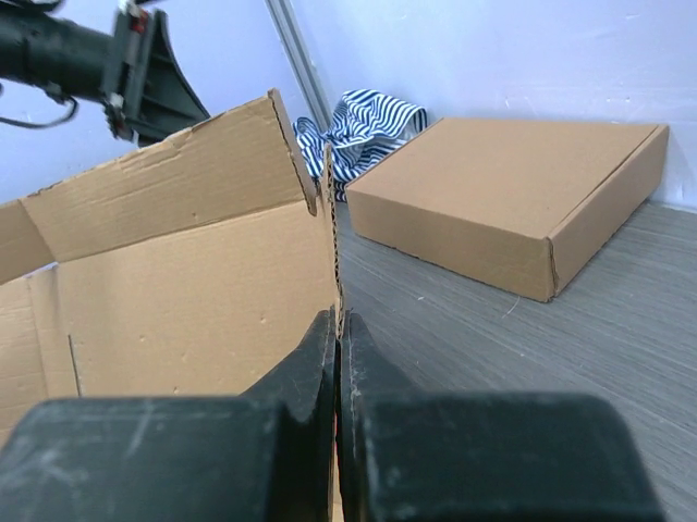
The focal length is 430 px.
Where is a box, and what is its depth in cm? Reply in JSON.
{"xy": [509, 203], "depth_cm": 36.7}
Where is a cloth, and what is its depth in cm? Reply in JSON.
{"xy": [374, 122], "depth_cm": 58.4}
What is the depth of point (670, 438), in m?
0.243
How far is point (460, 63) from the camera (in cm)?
52.2
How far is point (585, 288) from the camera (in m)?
0.347
